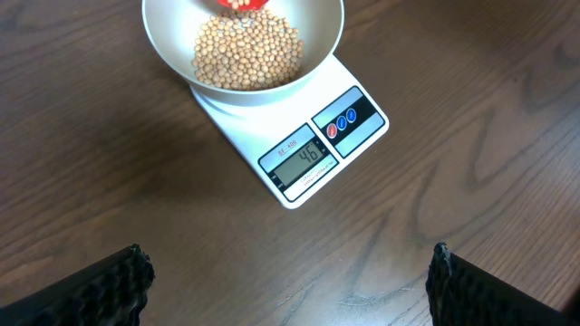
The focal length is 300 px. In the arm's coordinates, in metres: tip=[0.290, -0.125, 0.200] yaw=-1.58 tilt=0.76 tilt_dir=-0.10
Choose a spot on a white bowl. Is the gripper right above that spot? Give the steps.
White bowl: at (174, 17)
Where the gripper would land: (271, 257)
Gap right in the image ≈ -0.099 m
Gap up in the image ≈ 0.211 m
Image right, in the arm's axes = (cos(yaw), sin(yaw)) = (cos(-1.58), sin(-1.58)) = (-0.009, -1.000)
Image up, in the arm's axes = (-sin(yaw), cos(yaw)) = (1.000, -0.009)
Move = gap right × image right + gap up × image up = -0.099 × (-0.009, -1.000) + 0.211 × (1.000, -0.009) = (0.212, 0.097) m
Target = tip + move = (0.290, -0.125) + (0.212, 0.097) = (0.502, -0.028) m
Length of the move = √(0.212² + 0.097²) = 0.233 m
Lined up (within 0.02 m)? 0.233 ≥ 0.02, so no
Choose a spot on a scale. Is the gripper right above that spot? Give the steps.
Scale: at (299, 137)
Where the gripper would land: (271, 257)
Gap right in the image ≈ 0.024 m
Gap up in the image ≈ 0.119 m
Image right, in the arm's axes = (cos(yaw), sin(yaw)) = (cos(-1.58), sin(-1.58)) = (-0.009, -1.000)
Image up, in the arm's axes = (-sin(yaw), cos(yaw)) = (1.000, -0.009)
Move = gap right × image right + gap up × image up = 0.024 × (-0.009, -1.000) + 0.119 × (1.000, -0.009) = (0.119, -0.025) m
Target = tip + move = (0.290, -0.125) + (0.119, -0.025) = (0.409, -0.150) m
Length of the move = √(0.119² + (-0.025)²) = 0.122 m
Lined up (within 0.02 m)? 0.122 ≥ 0.02, so no
